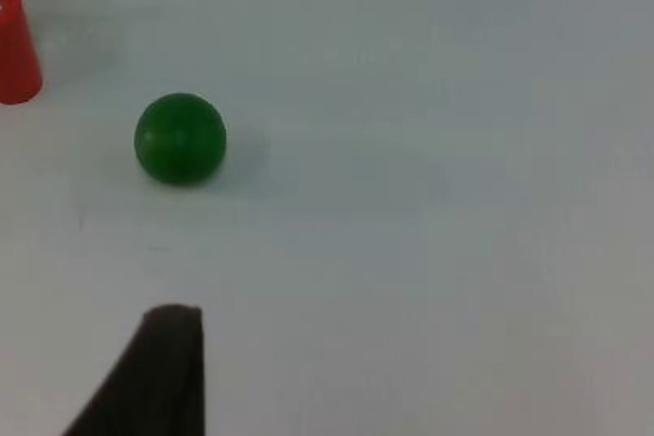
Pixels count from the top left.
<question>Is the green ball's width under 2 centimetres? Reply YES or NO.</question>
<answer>NO</answer>
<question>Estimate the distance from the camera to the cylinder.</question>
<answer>47.1 centimetres</answer>
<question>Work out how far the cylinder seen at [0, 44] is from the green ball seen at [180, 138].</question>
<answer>10.0 centimetres</answer>
